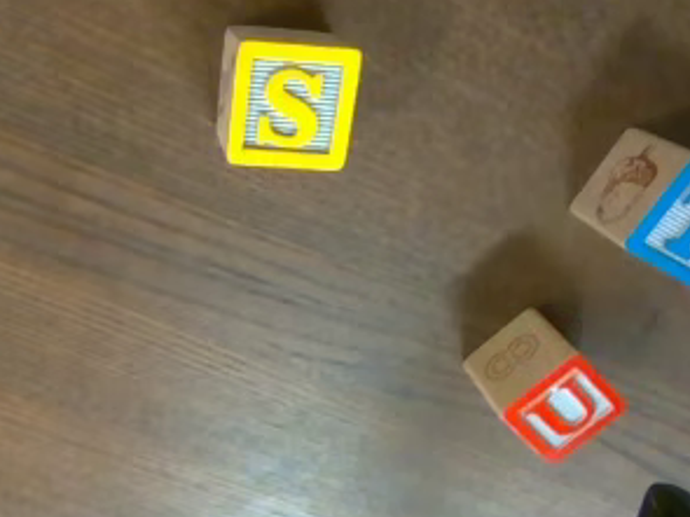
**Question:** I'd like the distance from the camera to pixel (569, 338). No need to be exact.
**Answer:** 11 in.

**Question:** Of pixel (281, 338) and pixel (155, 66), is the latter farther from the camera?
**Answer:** No.

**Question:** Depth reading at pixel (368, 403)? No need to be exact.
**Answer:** 10 in.

